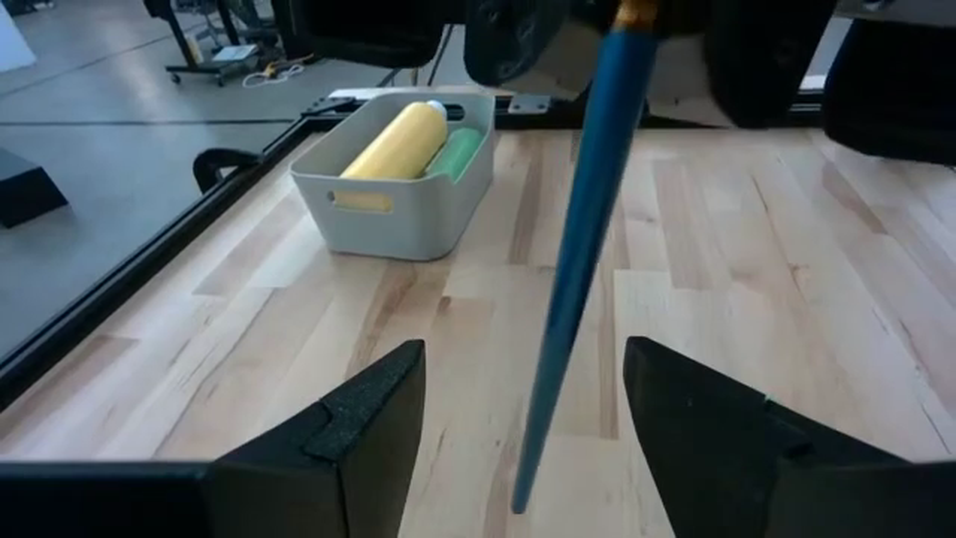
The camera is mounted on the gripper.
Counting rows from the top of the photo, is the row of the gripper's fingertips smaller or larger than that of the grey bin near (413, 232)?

Larger.

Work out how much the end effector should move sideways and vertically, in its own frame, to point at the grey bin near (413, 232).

0.067 meters to the left and 0.047 meters down.

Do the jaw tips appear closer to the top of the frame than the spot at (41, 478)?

Yes.

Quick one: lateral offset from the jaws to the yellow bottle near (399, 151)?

0.083 meters to the left.

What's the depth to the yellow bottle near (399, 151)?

0.421 meters.

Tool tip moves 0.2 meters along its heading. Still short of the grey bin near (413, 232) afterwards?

Yes.

